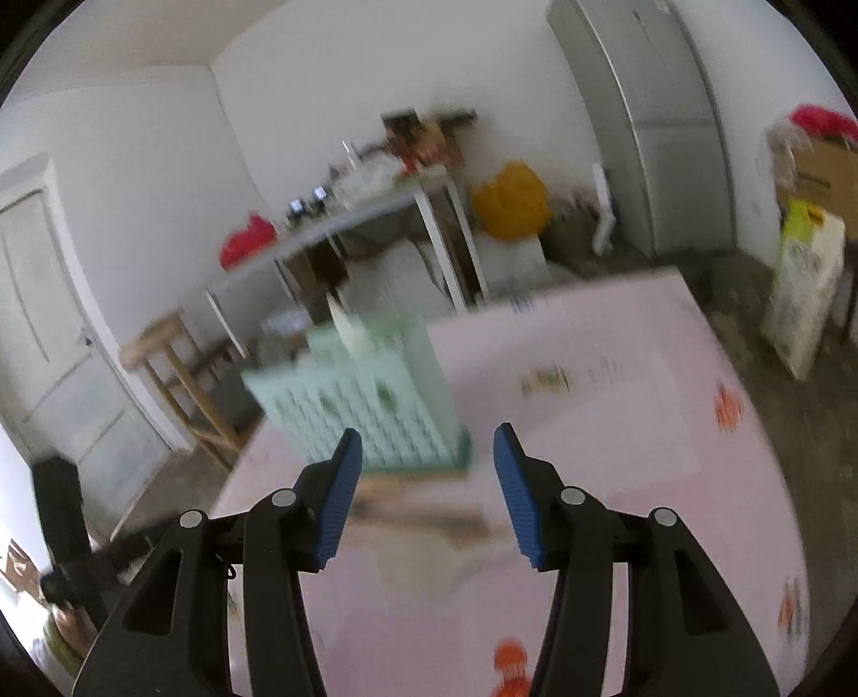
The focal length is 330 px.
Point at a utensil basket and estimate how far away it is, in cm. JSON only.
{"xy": [365, 408], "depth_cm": 26.6}
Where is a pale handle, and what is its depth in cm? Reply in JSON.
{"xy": [346, 324], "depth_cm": 25.3}
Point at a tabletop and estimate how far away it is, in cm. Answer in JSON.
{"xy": [617, 429], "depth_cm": 26.0}
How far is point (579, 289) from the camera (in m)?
0.495
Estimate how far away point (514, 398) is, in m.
0.353
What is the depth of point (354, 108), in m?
1.731
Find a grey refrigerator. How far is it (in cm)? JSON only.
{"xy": [660, 128], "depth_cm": 98.0}
